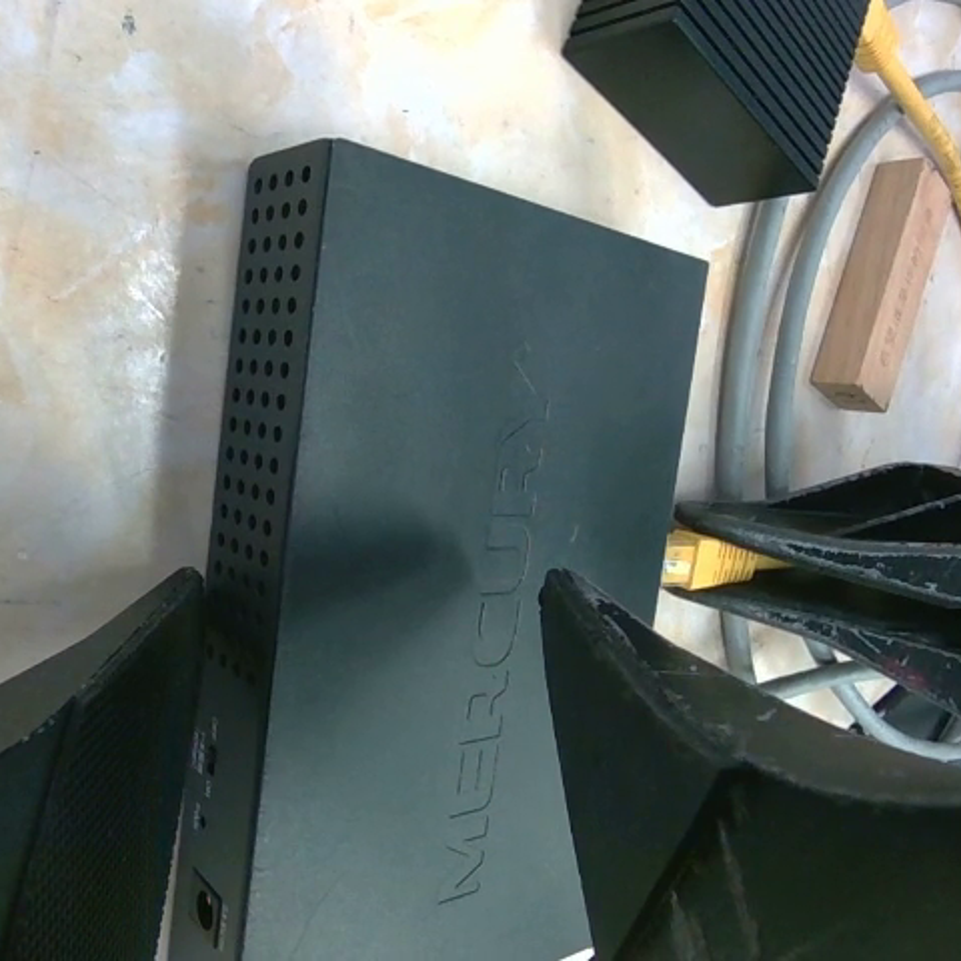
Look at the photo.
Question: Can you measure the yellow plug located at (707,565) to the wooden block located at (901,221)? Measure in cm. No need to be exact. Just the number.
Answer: 13

